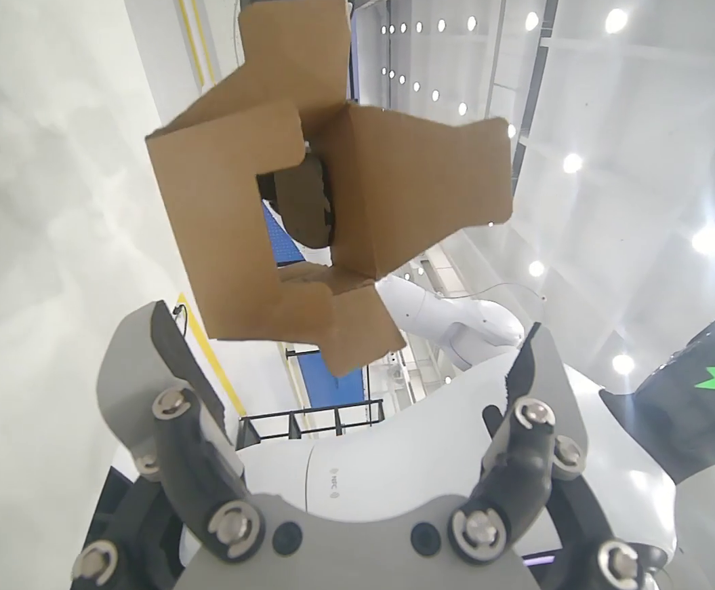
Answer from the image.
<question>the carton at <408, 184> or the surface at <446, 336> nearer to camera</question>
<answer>It's the carton at <408, 184>.</answer>
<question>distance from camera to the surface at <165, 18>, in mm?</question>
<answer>Depth: 1995 mm.</answer>
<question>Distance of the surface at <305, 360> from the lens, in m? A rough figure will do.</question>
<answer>The camera is 4.40 m from the surface at <305, 360>.</answer>
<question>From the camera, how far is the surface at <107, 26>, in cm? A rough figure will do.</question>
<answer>The surface at <107, 26> sits about 41 cm away.</answer>
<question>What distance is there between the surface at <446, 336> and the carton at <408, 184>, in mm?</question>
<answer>Roughly 526 mm.</answer>
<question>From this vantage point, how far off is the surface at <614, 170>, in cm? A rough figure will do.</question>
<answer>Roughly 348 cm from the viewpoint.</answer>
